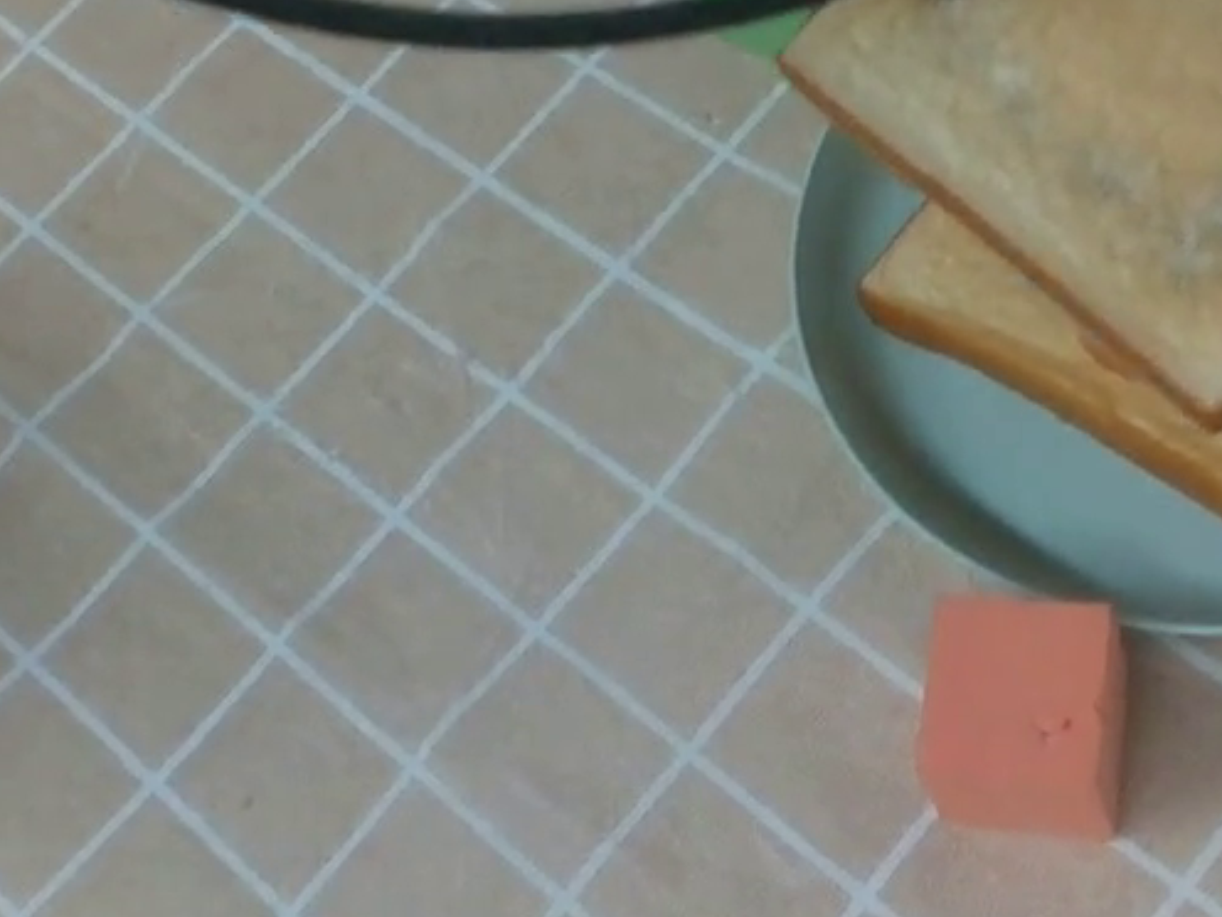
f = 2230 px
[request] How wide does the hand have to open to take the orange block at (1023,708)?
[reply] 3.7 centimeters
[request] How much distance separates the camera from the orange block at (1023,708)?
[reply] 42.0 centimeters
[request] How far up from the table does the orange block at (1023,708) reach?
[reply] 3.4 centimeters
